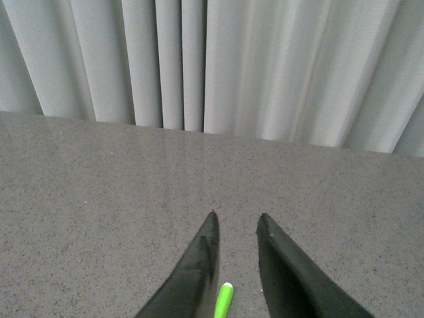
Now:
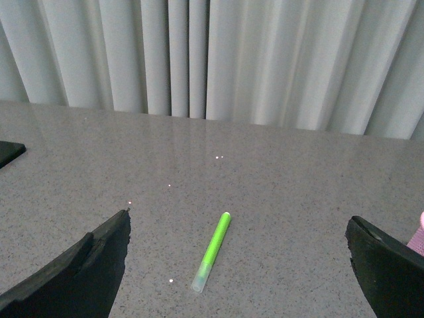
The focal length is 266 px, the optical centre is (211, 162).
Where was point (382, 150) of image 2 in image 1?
[418, 175]
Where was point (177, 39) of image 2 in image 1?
[168, 37]
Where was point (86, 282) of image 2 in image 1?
on the gripper
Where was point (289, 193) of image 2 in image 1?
[309, 246]
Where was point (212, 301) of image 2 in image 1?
out of view
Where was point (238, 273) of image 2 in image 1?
out of view
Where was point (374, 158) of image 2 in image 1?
[410, 187]
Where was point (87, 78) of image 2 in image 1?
[63, 83]
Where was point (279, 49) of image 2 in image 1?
[295, 50]
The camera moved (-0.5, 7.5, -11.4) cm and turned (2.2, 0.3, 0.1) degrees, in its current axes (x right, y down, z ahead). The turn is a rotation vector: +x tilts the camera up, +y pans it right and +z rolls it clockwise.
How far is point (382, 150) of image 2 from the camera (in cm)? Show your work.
Same point in image 1: (418, 175)
Lens distortion: small
Corrected for the turn = (418, 175) rotated by (-2.2, -0.3, -0.1) degrees = (416, 185)
Parallax in y = 185 − 150 = 35 px
Pixels from centre = 185 − 162 = 23 px
Depth = (focal length × move down − pixels from centre × move ahead) ÷ parallax = (266 × 7.5 − 23 × (-11.4)) ÷ 35 = (1995 − (-262.2)) ÷ 35 = 2257.2 ÷ 35 = 64.5 cm
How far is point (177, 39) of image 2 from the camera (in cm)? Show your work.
Same point in image 1: (168, 37)
Lens distortion: small
Corrected for the turn = (168, 37) rotated by (-2.2, -0.3, -0.1) degrees = (167, 49)
Parallax in x = 167 − 177 = -10 px
Pixels from centre = 167 − 211 = -44 px
Depth = (focal length × move right − pixels from centre × move ahead) ÷ parallax = (266 × (-0.5) − (-44) × (-11.4)) ÷ (-10) = (-133 − 501.6) ÷ (-10) = -634.6 ÷ (-10) = 63.5 cm
